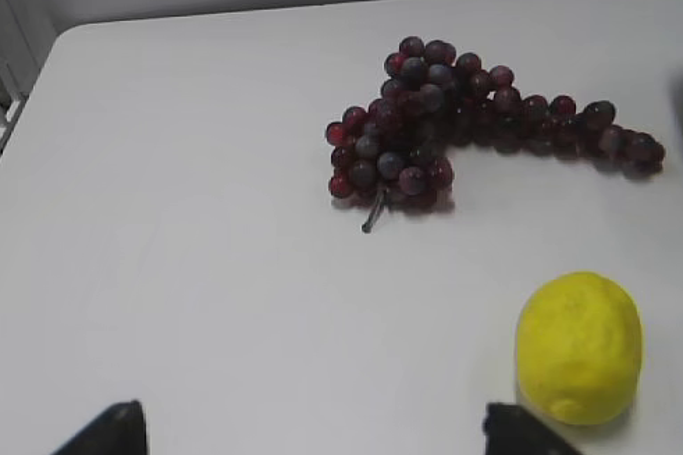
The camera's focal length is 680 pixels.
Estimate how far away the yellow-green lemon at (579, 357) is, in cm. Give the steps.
Actual size ≈ 7.3 cm
Edges: (579, 272), (579, 429)
Size in pixels = 429 - 272 = 157 px
Distance = focal length · actual size / size in pixels = 680 · 7.3 / 157 = 31.6 cm
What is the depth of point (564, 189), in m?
0.435
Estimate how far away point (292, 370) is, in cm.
36.6
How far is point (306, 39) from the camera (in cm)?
55.5
